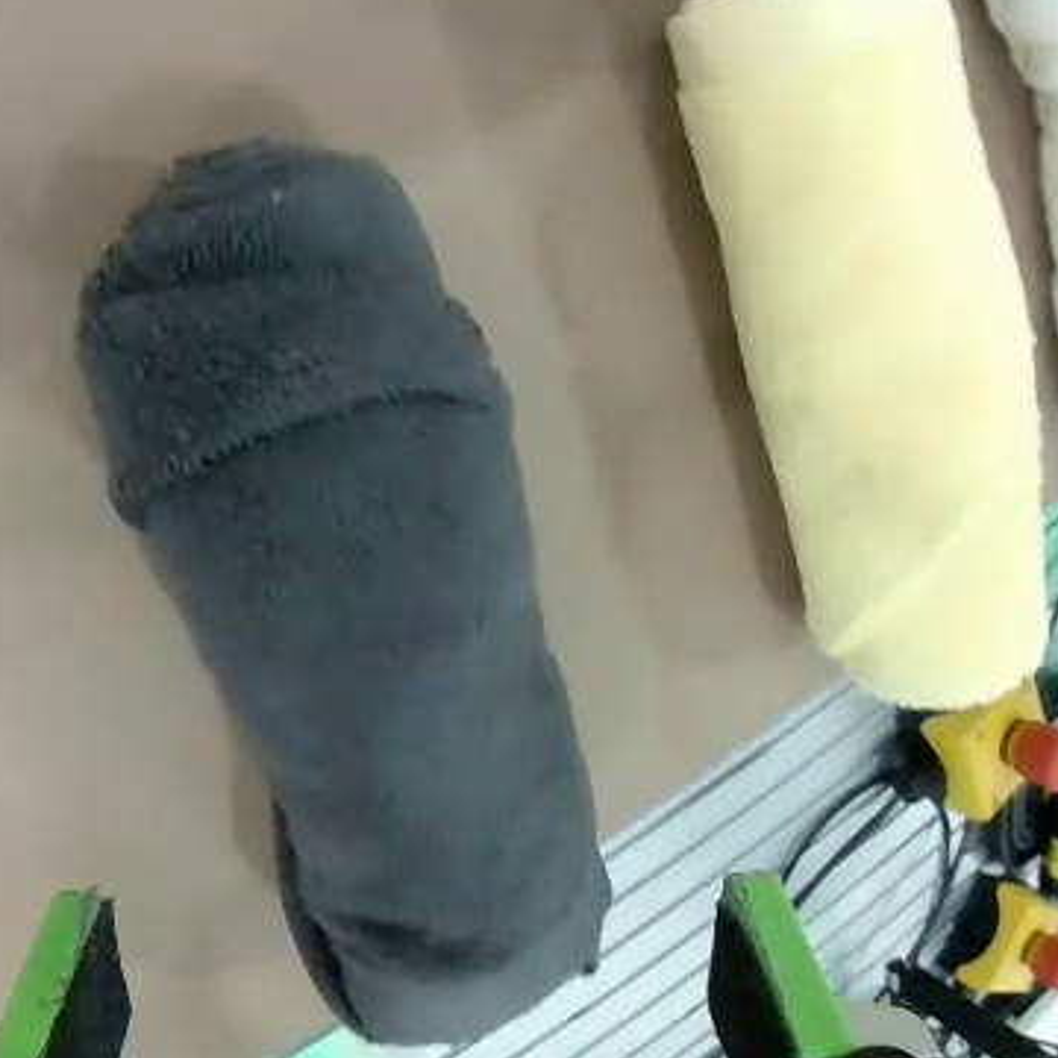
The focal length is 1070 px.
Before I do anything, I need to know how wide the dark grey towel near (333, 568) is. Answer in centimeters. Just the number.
7
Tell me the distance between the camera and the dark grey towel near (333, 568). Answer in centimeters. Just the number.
19
